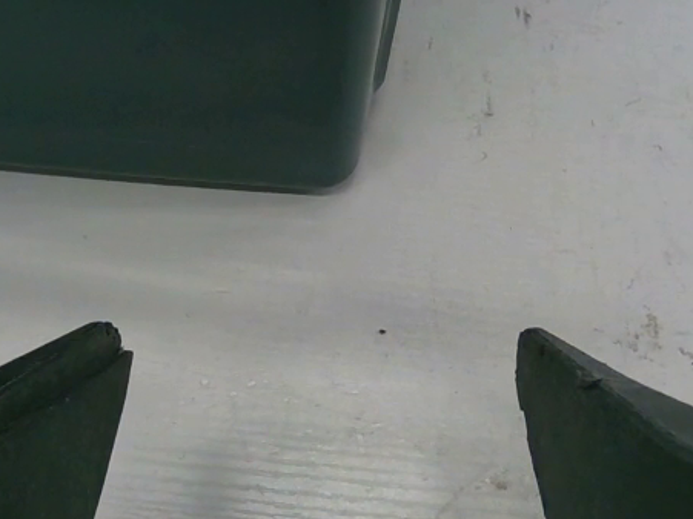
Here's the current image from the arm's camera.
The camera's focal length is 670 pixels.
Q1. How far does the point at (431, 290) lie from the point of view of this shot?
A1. around 23.2 cm

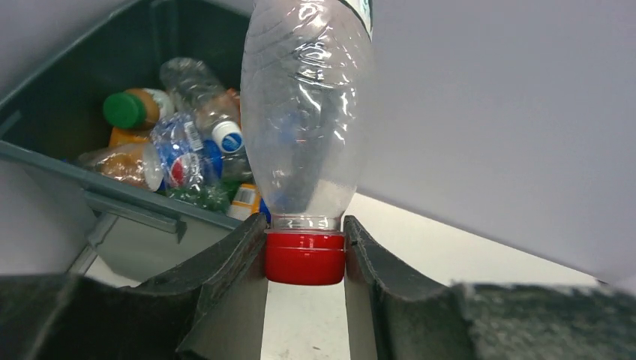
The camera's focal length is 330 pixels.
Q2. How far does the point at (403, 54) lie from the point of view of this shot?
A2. around 49.1 cm

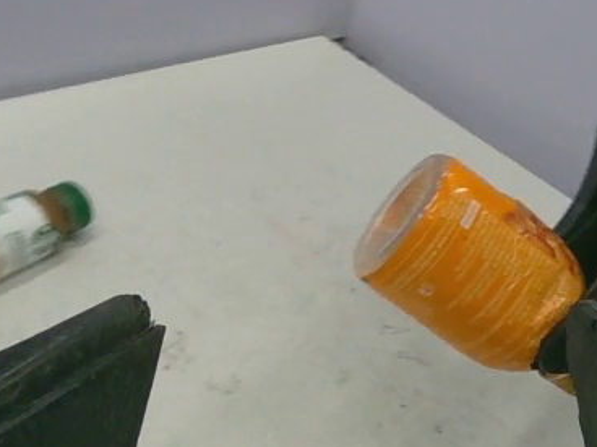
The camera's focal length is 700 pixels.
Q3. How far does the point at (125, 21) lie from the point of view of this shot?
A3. around 77.4 cm

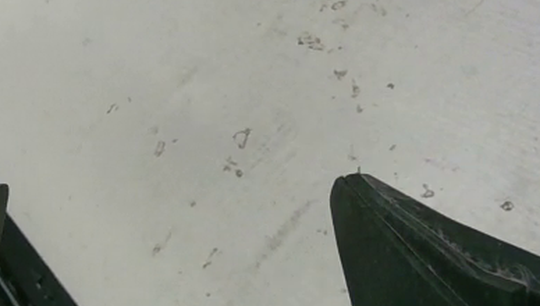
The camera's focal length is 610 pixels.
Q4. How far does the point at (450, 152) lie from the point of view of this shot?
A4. around 33.7 cm

